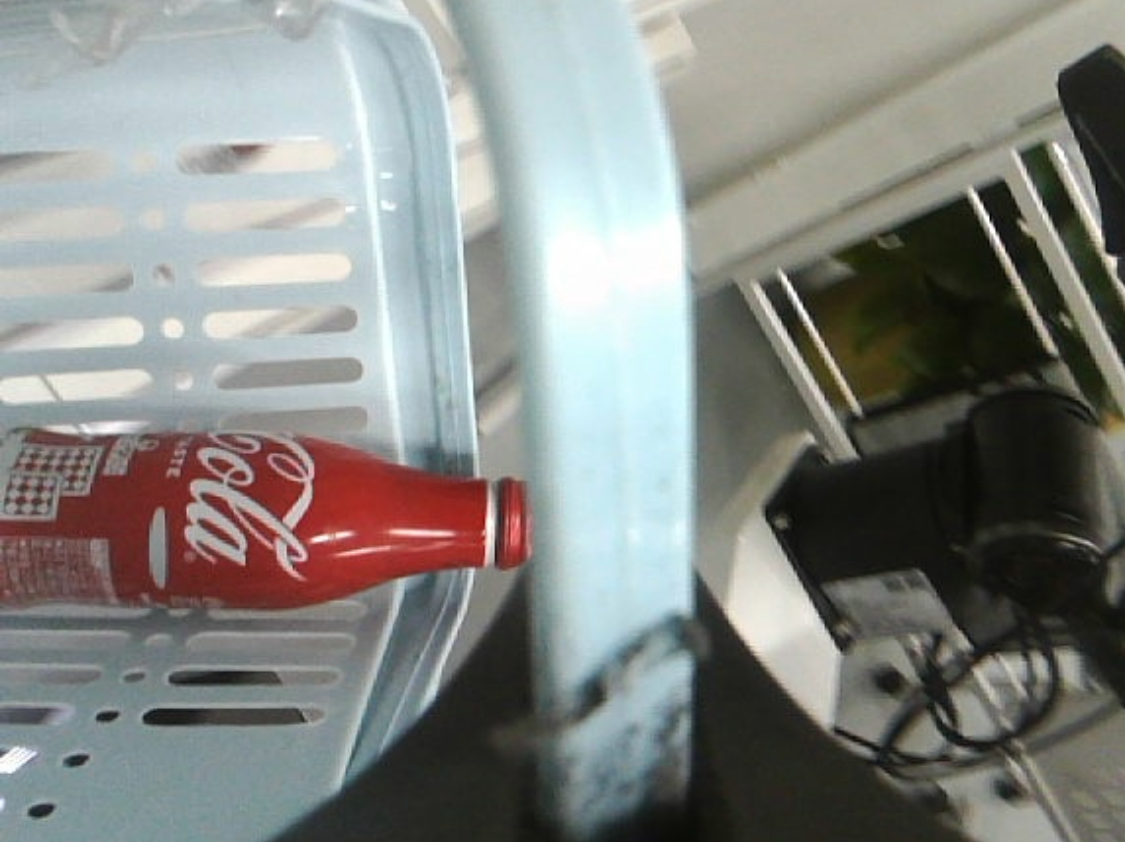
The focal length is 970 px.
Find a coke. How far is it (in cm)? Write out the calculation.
Pixel: (236, 517)
Opposite edges: (264, 436), (264, 609)
Apparent size = 609 - 436 = 173 px
True size ≈ 4.7 cm
Distance = focal length × true size / apparent size = 970 × 4.7 / 173 = 26.4 cm
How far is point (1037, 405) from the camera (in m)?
0.486
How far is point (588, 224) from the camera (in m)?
0.070
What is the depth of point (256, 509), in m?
0.261
